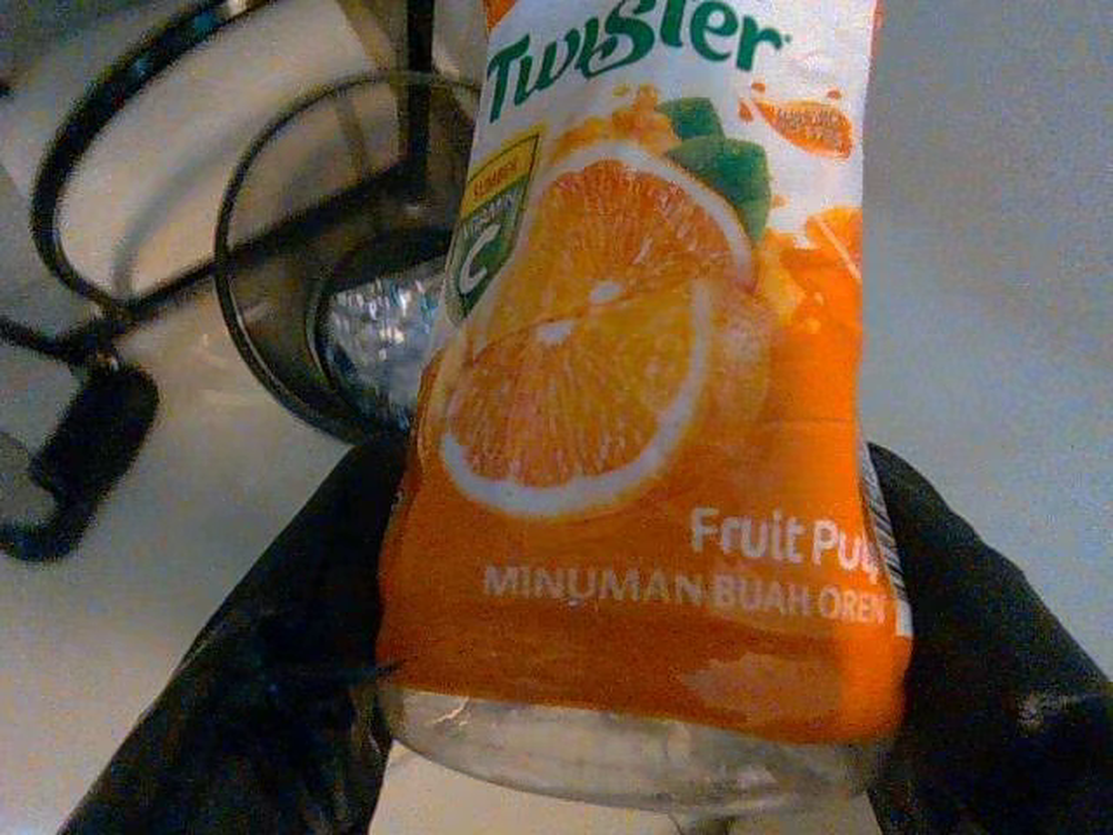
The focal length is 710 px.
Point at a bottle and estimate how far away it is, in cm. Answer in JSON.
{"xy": [647, 607], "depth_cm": 5.8}
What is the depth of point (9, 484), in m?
0.562
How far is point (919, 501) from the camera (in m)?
0.067
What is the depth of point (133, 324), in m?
0.576
